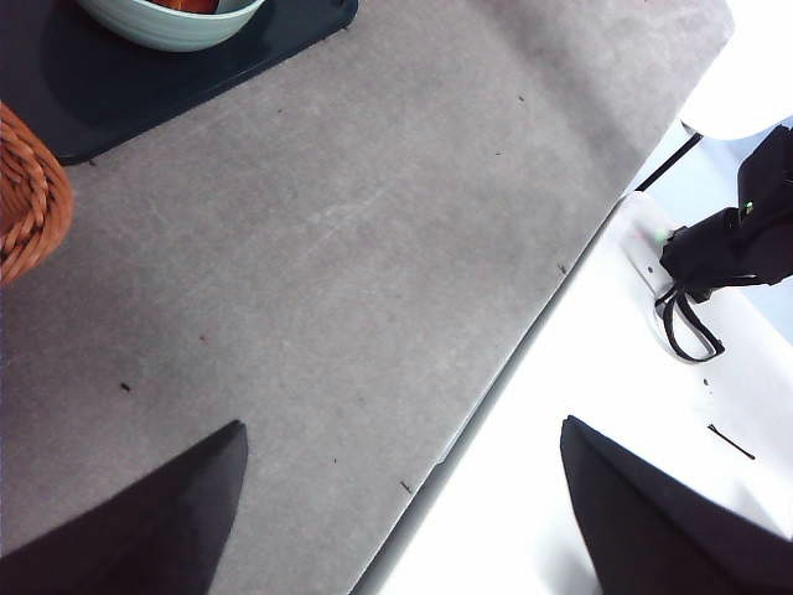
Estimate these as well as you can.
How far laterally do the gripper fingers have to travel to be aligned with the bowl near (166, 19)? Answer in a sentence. The TCP must translate sideways to align with the bowl near (166, 19), by 4.8 in to the left.
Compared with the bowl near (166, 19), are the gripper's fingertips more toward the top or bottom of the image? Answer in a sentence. The gripper's fingertips are nearer the bottom of the image than the bowl near (166, 19).
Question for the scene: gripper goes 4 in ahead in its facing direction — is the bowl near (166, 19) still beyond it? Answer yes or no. Yes
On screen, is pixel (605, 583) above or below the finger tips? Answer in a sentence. In the photo, pixel (605, 583) is below the finger tips.
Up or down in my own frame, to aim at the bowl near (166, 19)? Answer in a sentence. For the jaws to point directly at the bowl near (166, 19), the camera frame direction is up.
